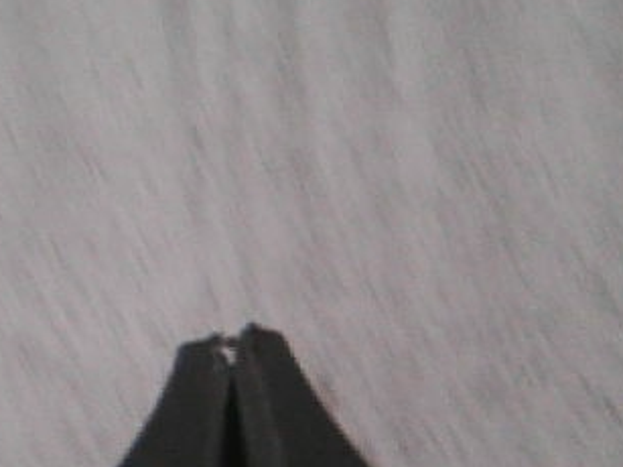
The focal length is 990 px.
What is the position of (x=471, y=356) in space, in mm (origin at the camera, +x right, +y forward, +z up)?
(35, 224, -26)

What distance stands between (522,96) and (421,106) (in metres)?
0.032

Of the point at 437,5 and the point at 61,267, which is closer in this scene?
the point at 61,267

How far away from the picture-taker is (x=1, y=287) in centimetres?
26.1

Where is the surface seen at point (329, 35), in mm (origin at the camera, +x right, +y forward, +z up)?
(7, 368, 74)

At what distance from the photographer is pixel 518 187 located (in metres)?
0.276

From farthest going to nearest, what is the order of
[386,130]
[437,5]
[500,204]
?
[437,5]
[386,130]
[500,204]

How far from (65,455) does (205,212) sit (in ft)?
0.293

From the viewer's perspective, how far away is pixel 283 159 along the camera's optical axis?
30.0cm

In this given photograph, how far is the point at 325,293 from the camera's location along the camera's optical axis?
0.246 m

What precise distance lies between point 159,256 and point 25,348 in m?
0.044

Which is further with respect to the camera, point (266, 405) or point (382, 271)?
point (382, 271)

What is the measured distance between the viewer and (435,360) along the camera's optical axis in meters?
0.224

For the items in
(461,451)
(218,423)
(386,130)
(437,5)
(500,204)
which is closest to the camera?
(218,423)

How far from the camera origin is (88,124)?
33.1cm

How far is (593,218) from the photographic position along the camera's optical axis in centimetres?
26.1

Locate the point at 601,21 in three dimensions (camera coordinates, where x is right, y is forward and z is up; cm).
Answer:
(10.2, 35.4, 7.5)

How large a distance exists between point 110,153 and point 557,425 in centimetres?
16.7

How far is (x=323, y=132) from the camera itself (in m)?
0.309

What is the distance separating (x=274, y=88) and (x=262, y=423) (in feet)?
0.832

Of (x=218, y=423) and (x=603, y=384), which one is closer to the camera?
(x=218, y=423)

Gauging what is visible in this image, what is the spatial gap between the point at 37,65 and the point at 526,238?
208 millimetres

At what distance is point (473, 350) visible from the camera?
0.741ft
